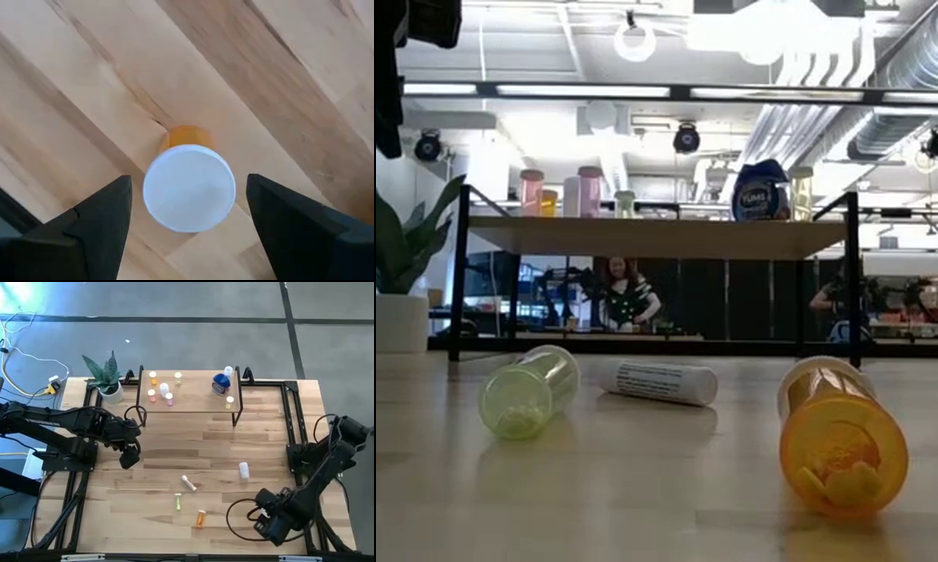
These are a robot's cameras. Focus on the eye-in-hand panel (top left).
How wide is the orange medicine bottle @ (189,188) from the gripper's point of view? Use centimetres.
Close to 4.5cm.
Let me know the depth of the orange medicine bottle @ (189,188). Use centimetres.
The camera is 12.1cm from the orange medicine bottle @ (189,188).
